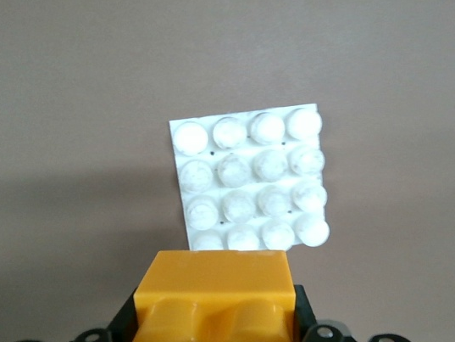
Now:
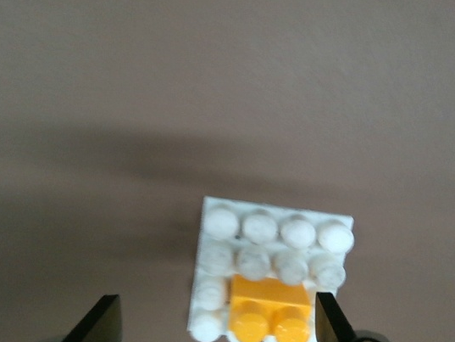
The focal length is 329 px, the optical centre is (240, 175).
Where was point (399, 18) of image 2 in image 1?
out of view
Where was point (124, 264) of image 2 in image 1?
[108, 211]
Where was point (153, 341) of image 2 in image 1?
hidden
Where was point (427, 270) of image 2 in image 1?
[397, 136]
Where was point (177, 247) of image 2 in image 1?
[156, 179]
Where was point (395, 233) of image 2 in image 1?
[358, 109]
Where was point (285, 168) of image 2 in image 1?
[237, 71]
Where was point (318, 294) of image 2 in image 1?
on the gripper
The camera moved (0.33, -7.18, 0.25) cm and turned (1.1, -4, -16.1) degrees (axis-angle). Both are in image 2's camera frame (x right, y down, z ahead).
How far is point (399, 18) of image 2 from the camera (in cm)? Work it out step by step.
Match in image 1: out of view, so can't triangulate
Depth by eye ≈ 25.2 cm
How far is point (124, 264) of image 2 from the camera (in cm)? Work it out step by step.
Match in image 1: (108, 211)
Lens distortion: small
Corrected for the turn = (108, 211) rotated by (-1.1, 4, 16.1) degrees = (128, 182)
Disparity in y = 182 − 264 = -82 px
Pixels from centre = 182 − 175 = 7 px
Depth = (focal length × move down − pixels from centre × move ahead) ÷ disparity = (329 × (-7.18) − 7 × 0.25) ÷ (-82) = (-2362.22 − 1.75) ÷ (-82) = -2363.97 ÷ (-82) = 28.8 cm
